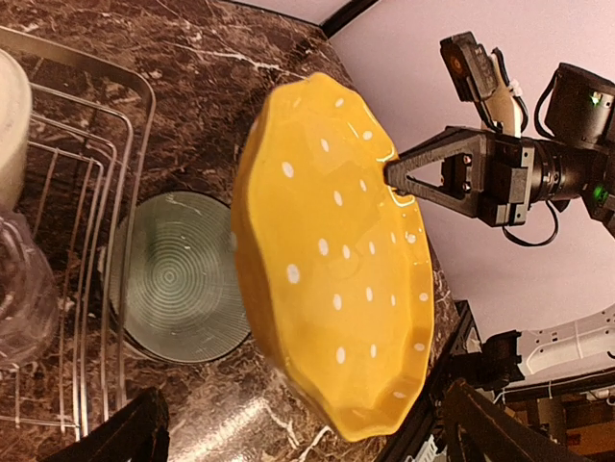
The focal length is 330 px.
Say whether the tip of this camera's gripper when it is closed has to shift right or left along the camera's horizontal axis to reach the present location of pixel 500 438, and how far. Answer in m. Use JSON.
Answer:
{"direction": "right", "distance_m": 0.046}

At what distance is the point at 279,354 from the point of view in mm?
109

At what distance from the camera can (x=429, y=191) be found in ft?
0.781

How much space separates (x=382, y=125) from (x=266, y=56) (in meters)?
0.352

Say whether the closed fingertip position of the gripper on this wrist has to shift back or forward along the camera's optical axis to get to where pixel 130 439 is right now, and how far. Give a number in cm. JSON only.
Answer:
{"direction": "back", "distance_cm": 2.5}

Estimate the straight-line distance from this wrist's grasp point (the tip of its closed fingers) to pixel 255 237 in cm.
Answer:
5.7

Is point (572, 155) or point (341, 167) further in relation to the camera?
point (572, 155)

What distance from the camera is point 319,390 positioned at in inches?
5.04

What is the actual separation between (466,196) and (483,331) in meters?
0.626

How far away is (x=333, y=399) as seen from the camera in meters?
0.136

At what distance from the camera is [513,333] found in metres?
0.445

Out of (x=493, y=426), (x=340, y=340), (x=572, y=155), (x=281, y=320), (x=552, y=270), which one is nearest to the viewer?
(x=493, y=426)

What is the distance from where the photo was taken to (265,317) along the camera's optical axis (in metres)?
0.109

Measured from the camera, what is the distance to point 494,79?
198mm

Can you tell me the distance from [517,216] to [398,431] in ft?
1.129

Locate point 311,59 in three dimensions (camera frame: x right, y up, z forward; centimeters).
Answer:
(2.3, 32.0, 55.6)

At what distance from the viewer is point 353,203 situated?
18.6 cm

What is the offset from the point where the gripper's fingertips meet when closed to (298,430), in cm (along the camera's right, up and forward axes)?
(-0.4, -14.8, 20.2)

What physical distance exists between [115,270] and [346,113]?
6.53 inches

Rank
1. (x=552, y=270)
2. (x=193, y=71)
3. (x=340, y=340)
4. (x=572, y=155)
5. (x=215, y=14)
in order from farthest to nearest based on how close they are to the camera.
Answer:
(x=552, y=270), (x=215, y=14), (x=193, y=71), (x=572, y=155), (x=340, y=340)

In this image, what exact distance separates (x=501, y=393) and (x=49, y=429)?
2.848ft

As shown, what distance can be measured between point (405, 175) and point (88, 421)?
298mm

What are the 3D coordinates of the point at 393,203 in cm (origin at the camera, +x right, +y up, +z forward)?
(7.0, 2.1, 23.9)

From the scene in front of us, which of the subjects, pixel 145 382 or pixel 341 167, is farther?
pixel 145 382

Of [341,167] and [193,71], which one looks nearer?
[341,167]

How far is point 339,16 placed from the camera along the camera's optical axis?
25.94 inches

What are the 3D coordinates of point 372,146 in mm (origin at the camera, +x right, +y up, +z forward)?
(51, 59, 221)
